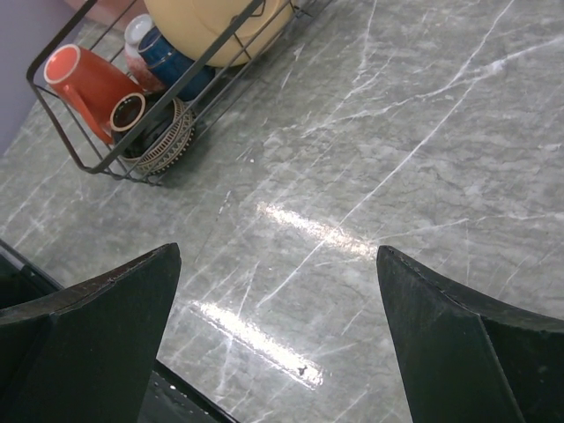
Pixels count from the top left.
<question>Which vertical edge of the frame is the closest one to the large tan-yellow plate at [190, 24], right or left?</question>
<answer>Left.</answer>
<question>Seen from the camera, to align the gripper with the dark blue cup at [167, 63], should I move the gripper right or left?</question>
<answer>Left.</answer>
